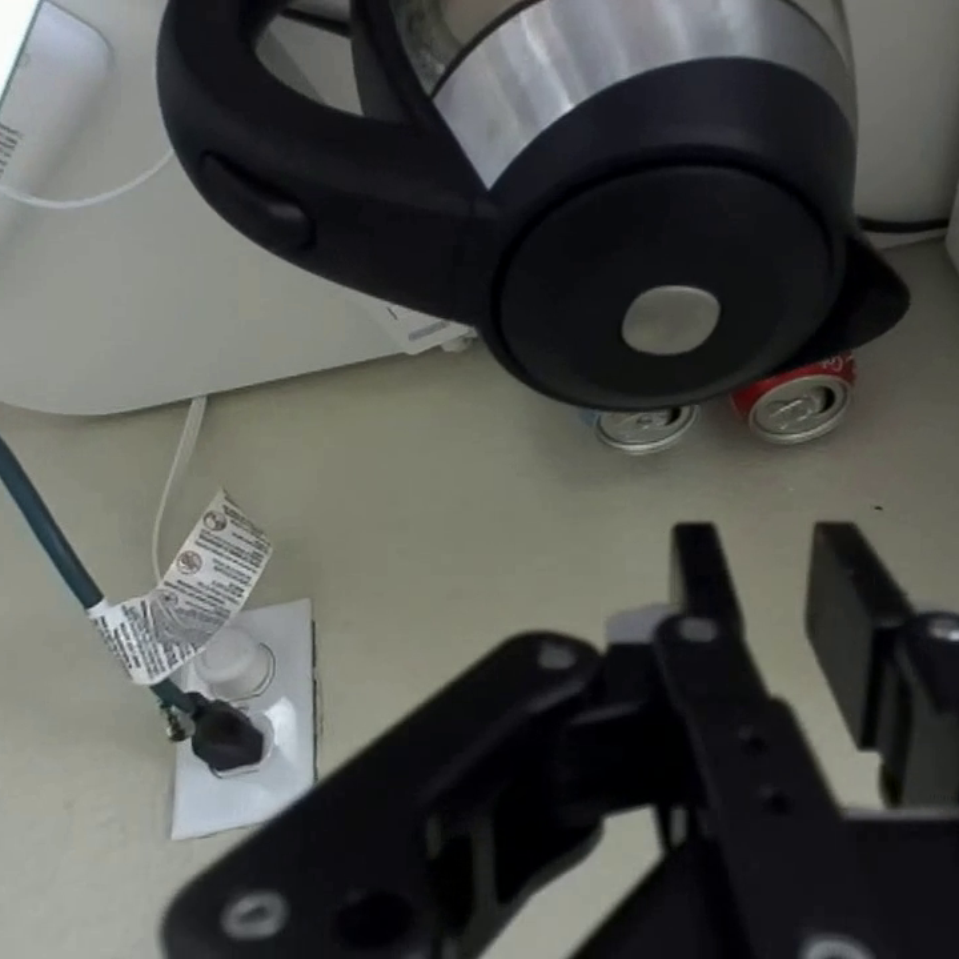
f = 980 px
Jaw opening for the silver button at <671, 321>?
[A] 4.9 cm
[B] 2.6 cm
B
